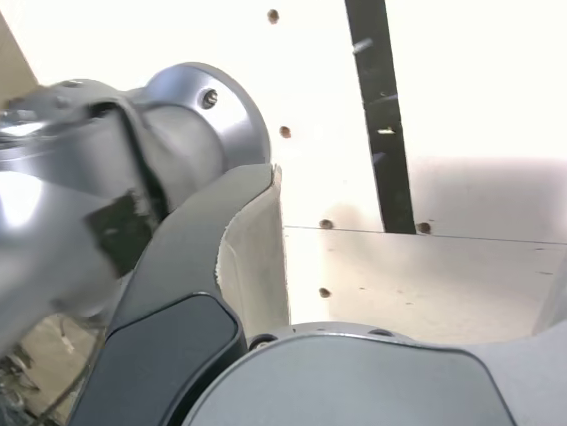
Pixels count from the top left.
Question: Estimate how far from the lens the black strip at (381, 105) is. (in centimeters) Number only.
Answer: 21.0

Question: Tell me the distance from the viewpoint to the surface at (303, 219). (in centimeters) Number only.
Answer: 28.0

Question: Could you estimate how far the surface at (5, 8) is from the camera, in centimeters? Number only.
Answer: 29.6

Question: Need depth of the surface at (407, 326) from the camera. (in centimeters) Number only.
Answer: 29.1

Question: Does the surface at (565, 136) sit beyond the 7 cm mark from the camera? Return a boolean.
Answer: True

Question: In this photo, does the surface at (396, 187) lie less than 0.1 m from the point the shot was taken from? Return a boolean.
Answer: False

